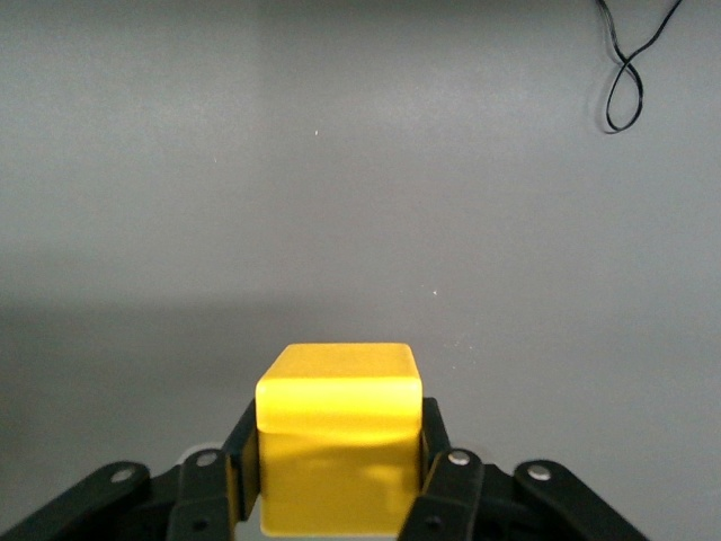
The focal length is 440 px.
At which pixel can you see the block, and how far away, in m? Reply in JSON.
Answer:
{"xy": [336, 417], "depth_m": 0.128}

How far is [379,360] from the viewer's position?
151 mm

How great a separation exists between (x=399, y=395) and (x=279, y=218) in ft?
1.362

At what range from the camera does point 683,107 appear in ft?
1.597

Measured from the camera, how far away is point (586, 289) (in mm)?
532

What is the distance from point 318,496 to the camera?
130 millimetres

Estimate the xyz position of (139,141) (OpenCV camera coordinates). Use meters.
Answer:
(-0.259, -0.151, 0.499)

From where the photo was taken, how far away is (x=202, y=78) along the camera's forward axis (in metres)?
0.484

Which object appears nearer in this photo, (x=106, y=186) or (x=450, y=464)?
(x=450, y=464)

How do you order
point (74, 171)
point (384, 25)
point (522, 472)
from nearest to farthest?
point (522, 472) → point (384, 25) → point (74, 171)

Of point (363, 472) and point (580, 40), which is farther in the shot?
point (580, 40)

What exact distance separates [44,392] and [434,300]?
0.521 meters

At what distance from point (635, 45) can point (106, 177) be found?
2.027 feet

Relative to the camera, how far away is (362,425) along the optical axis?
0.128 meters

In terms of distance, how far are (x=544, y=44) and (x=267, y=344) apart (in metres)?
0.474

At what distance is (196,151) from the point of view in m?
0.501

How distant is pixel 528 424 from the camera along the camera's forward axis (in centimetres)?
57.1

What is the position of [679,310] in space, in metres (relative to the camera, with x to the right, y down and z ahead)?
(0.394, 0.048, 0.537)
